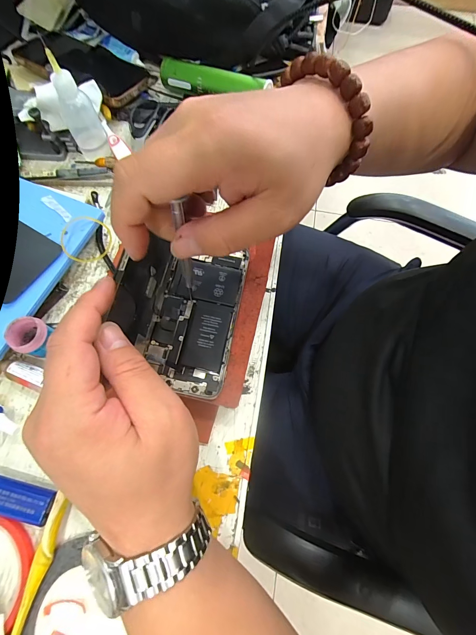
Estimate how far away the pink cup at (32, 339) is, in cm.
26.6
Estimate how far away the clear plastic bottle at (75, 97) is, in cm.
31.0
